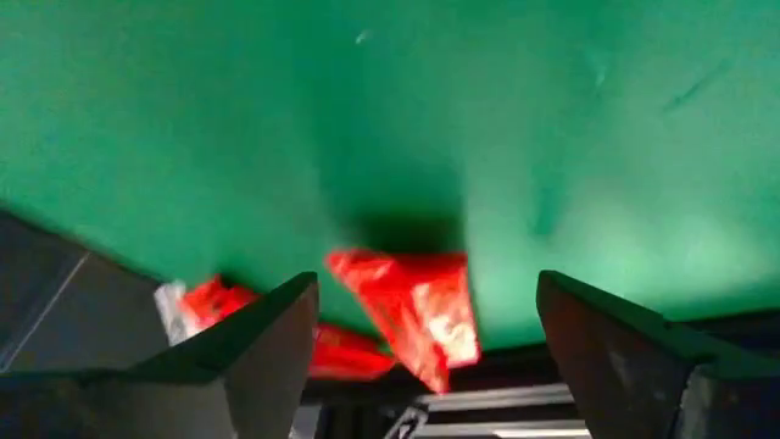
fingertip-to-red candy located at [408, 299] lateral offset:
0.7 cm left
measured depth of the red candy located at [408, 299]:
10.3 cm
